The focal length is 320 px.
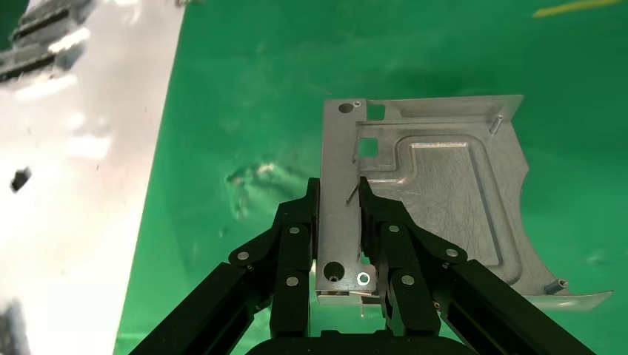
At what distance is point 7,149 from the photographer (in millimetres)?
503

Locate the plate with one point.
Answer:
(444, 192)

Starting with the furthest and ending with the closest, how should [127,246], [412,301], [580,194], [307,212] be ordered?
[127,246], [580,194], [307,212], [412,301]

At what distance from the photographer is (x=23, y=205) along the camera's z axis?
472 mm

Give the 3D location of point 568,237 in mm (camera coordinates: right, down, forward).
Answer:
(160, 35, 201)

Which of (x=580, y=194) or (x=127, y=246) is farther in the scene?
(x=127, y=246)

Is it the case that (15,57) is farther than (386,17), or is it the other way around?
(15,57)

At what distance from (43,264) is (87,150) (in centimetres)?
16.9

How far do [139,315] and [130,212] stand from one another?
187 mm

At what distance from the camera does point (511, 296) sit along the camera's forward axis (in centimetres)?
8.8

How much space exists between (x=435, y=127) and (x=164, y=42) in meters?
0.431

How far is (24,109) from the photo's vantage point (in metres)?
0.508

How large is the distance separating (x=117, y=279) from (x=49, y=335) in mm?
124

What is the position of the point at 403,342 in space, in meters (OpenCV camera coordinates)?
(0.020, 0.036, 0.071)

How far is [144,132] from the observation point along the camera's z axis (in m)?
0.427

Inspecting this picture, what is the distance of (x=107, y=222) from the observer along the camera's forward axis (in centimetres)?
41.8

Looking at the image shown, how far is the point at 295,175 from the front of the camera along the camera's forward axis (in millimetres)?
253

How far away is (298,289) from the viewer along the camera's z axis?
0.307 ft
